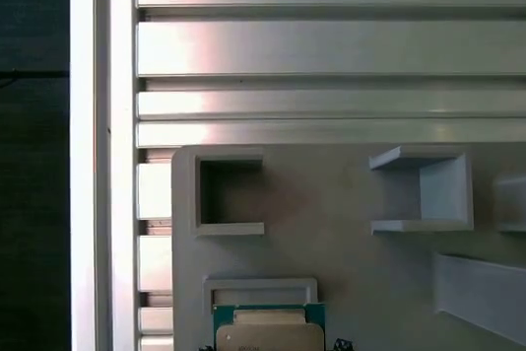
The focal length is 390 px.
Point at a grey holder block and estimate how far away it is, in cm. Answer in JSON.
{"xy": [441, 167], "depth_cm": 18.7}
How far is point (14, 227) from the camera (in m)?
1.040
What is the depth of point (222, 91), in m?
0.218
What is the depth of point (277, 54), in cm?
21.8
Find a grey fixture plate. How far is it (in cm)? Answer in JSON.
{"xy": [317, 199], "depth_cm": 21.0}
